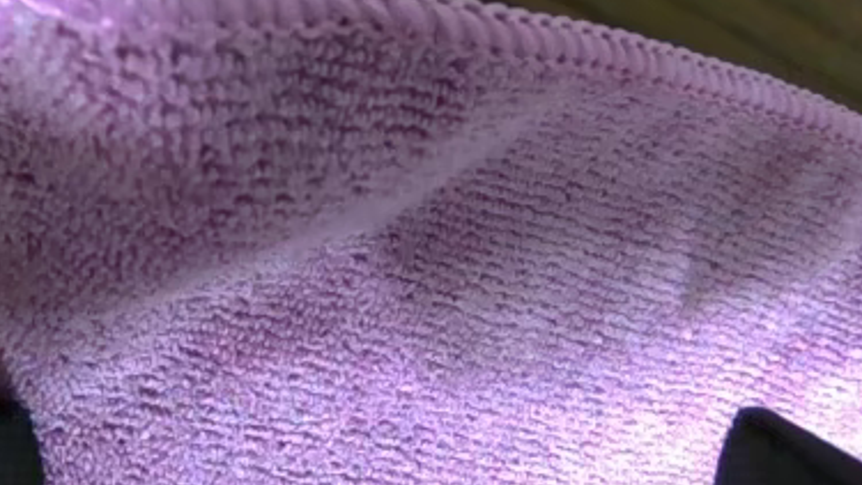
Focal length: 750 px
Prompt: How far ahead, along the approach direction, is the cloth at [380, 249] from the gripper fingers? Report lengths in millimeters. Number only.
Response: 15

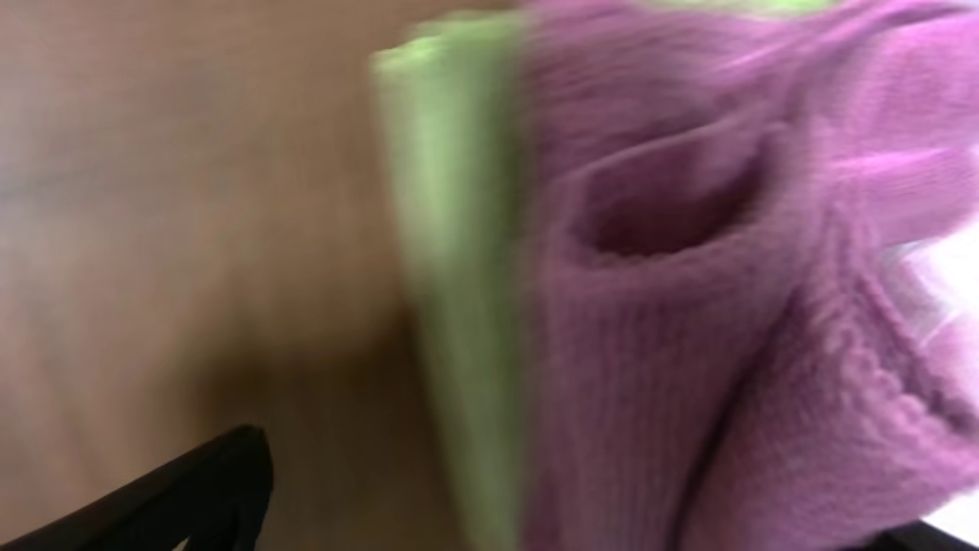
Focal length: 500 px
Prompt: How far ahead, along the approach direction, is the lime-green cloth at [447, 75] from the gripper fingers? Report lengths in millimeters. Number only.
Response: 50

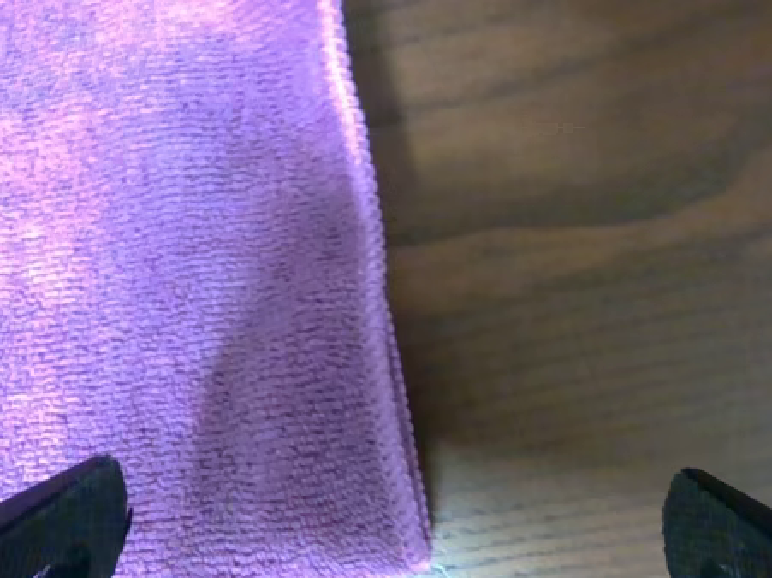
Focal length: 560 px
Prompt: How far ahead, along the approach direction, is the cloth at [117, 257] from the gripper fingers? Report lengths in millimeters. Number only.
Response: 52

